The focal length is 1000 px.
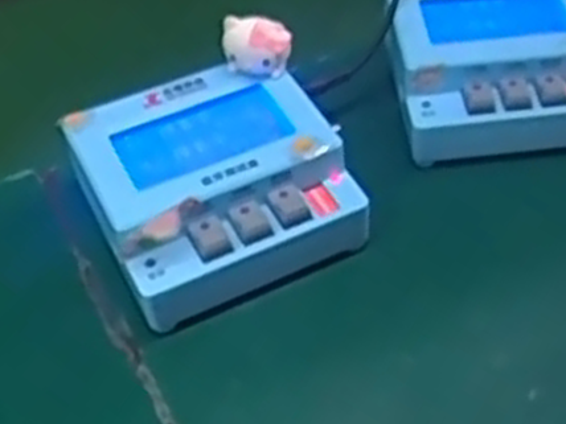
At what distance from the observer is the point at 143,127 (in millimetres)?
441

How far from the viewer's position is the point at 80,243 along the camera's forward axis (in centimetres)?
46.1

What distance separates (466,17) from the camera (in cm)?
48.6

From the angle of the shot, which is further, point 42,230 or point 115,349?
point 42,230

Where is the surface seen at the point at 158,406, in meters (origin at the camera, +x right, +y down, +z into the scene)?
(-0.047, 0.075, 0.401)

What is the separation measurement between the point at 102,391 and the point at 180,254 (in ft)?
0.199

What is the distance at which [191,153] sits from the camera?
1.417ft

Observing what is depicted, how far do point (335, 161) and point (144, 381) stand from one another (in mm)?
119

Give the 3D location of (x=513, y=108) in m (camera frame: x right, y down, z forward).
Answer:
(0.107, -0.048, 0.454)

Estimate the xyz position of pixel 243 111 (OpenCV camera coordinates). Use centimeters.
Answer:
(-1.7, -4.4, 44.6)

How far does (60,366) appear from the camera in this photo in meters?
0.420

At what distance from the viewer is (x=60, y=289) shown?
1.463 feet

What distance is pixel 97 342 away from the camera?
0.424 metres

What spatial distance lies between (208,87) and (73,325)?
11.8 cm

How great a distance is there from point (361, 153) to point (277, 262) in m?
0.082

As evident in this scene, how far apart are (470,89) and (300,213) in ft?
0.352

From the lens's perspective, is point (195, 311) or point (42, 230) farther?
point (42, 230)

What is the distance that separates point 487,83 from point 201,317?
0.555 ft

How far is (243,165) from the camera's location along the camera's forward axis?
0.419 m

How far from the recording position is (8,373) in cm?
42.1
